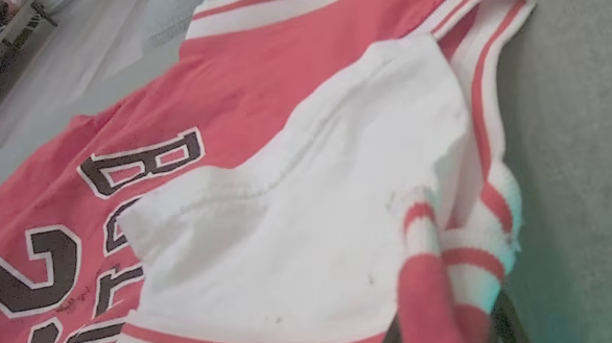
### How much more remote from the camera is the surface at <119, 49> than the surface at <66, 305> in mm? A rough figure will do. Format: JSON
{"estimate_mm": 1960}

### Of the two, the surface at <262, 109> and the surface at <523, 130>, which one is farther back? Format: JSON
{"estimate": "surface at <262, 109>"}

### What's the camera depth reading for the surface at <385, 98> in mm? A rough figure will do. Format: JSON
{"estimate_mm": 165}

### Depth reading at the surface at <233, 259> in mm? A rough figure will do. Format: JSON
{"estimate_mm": 172}

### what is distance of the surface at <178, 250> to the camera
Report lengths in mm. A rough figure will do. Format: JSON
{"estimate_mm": 182}

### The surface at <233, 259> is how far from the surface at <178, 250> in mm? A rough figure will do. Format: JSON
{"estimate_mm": 21}

